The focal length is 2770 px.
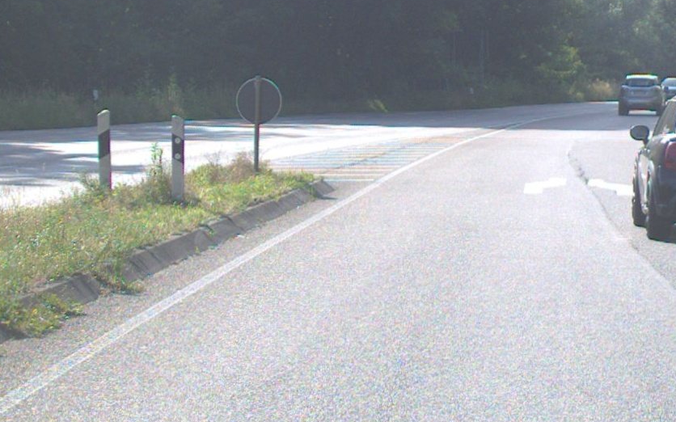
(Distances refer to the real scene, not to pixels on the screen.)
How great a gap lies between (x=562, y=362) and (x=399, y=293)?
181 inches

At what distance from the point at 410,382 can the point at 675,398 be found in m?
1.49

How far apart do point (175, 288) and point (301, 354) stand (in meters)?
4.79

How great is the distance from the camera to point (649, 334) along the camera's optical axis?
17.2m

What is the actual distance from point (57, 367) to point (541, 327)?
382 centimetres

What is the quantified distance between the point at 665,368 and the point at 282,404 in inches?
103

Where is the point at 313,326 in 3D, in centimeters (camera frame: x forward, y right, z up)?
(1727, -15, -71)

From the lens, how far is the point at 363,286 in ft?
67.8

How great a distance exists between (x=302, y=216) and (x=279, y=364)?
598 inches

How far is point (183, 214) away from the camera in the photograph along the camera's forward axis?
88.0ft

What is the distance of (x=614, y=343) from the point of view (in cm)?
1652

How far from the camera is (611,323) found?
698 inches

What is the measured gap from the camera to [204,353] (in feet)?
51.1

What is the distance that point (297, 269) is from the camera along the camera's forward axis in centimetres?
2232

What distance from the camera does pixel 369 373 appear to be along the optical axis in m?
14.7

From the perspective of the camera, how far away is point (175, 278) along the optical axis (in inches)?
825

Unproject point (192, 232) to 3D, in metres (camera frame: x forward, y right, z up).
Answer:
(24.36, -1.27, -0.19)

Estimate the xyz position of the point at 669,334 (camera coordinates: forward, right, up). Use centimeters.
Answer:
(1716, 205, -76)
